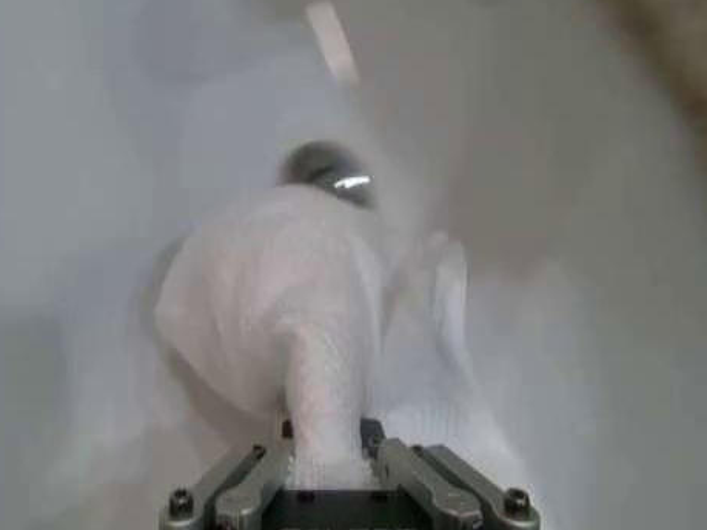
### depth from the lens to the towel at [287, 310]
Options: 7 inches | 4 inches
7 inches

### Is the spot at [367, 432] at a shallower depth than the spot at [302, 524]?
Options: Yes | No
No

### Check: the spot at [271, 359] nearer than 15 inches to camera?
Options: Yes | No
Yes

